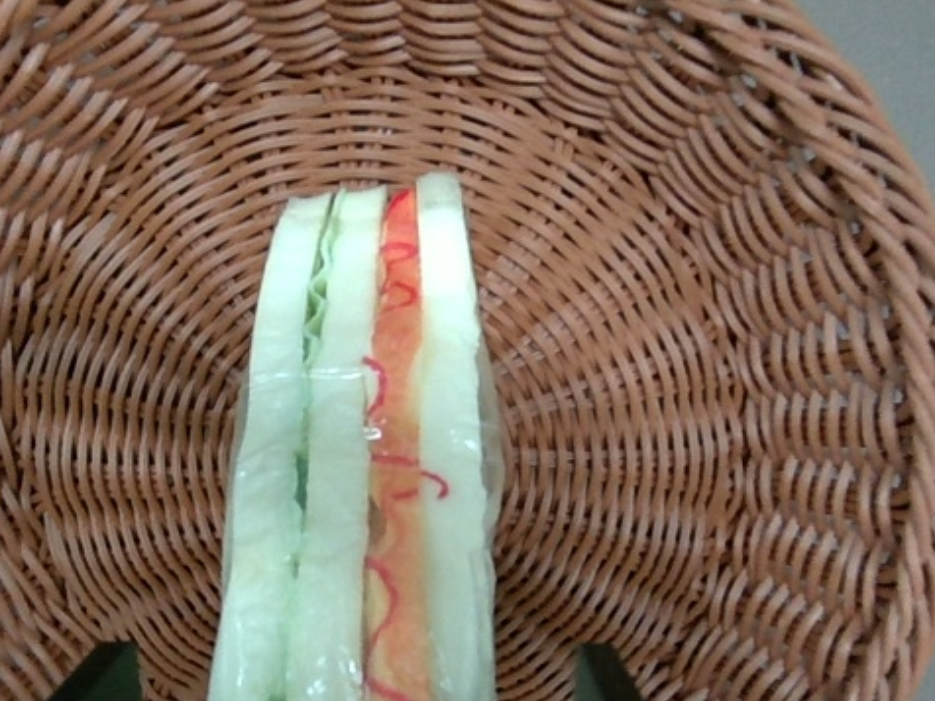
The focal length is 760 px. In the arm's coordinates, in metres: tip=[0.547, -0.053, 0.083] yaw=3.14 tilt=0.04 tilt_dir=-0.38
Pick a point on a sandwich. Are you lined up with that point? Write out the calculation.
Sandwich: pixel (358, 525)
Going straight down, the gripper lands at: (363, 658)
Offset right in the image ≈ 0.003 m
Offset up in the image ≈ 0.038 m
Image right, in the arm's axes = (cos(yaw), sin(yaw)) = (cos(3.14), sin(3.14)) = (-1.000, 0.002)
Image up, in the arm's axes = (-sin(yaw), cos(yaw)) = (-0.002, -1.000)
Move = offset right * image right + offset up * image up = 0.003 * (-1.000, 0.002) + 0.038 * (-0.002, -1.000) = (-0.003, -0.038) m
Target = tip + move = (0.547, -0.053) + (-0.003, -0.038) = (0.544, -0.091) m
Distance to move = sqrt((-0.003)^2 + (-0.038)^2) = 0.038 m
Lined up (within 0.02 m)? 0.038 >= 0.02, so no
